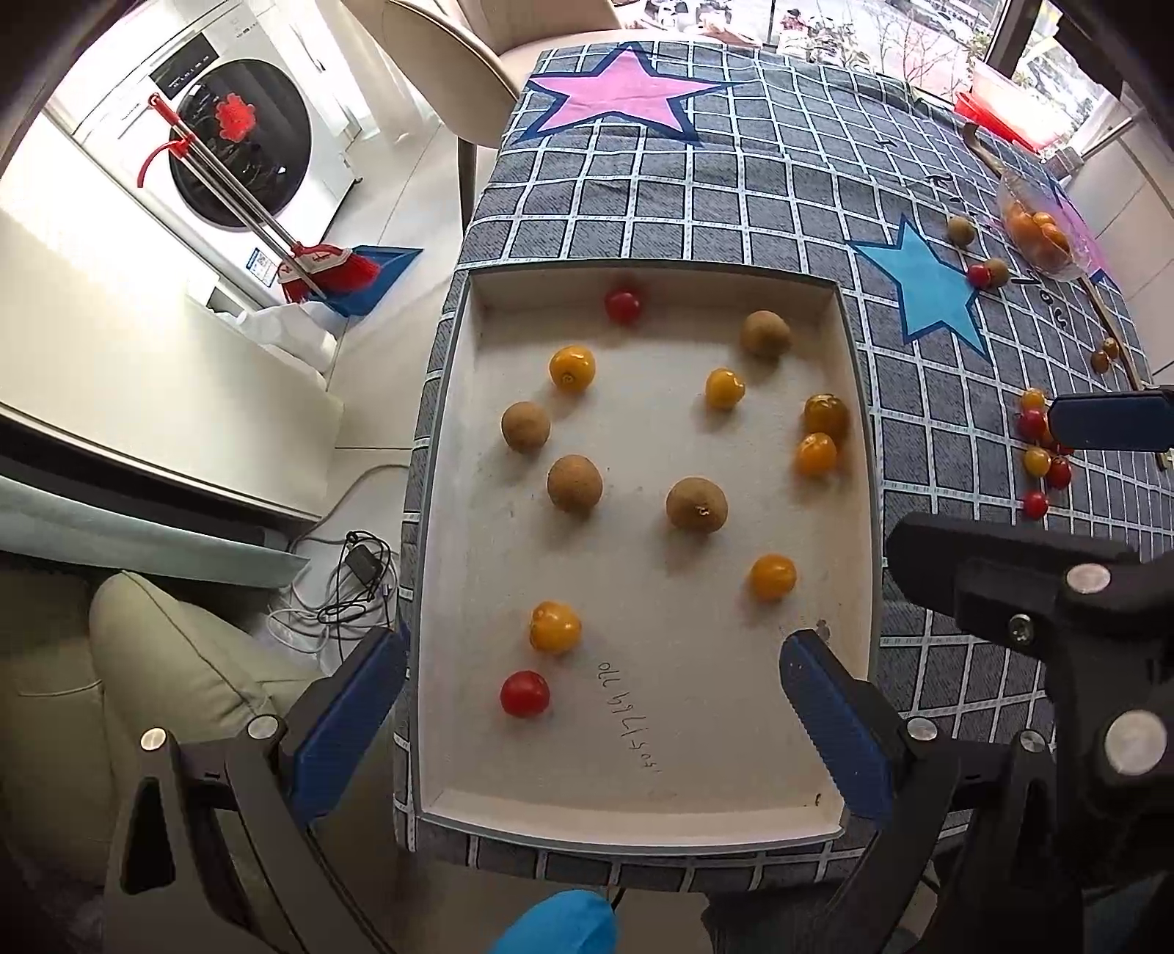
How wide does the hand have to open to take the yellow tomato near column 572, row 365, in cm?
Width-wise, the yellow tomato near column 572, row 365 comes in at 2.3 cm.
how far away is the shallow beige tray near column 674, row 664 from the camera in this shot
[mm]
From where the picture was taken, the shallow beige tray near column 674, row 664 is about 204 mm away.
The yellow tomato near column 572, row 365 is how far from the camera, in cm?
Relative to the camera, the yellow tomato near column 572, row 365 sits at a depth of 22.1 cm.
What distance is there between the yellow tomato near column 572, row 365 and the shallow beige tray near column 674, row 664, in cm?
The 3D distance between the yellow tomato near column 572, row 365 and the shallow beige tray near column 674, row 664 comes to 15.5 cm.
